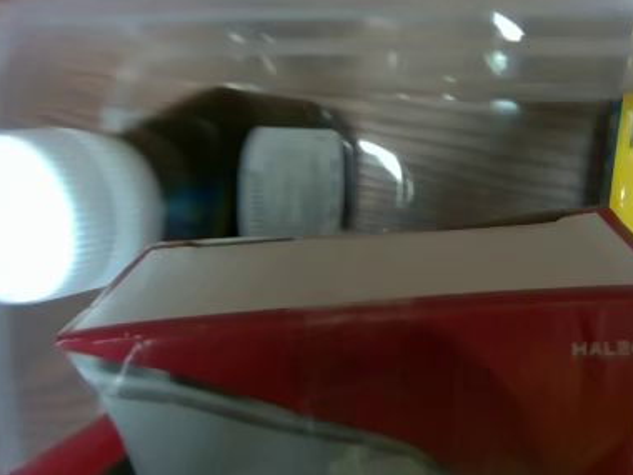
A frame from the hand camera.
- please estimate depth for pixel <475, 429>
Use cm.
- 5.2 cm
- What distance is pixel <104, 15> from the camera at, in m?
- 0.222 m
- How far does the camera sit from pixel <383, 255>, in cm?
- 6.2 cm
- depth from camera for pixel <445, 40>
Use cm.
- 17.0 cm
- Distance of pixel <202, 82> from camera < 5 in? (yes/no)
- no
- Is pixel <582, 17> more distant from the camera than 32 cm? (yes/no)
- no
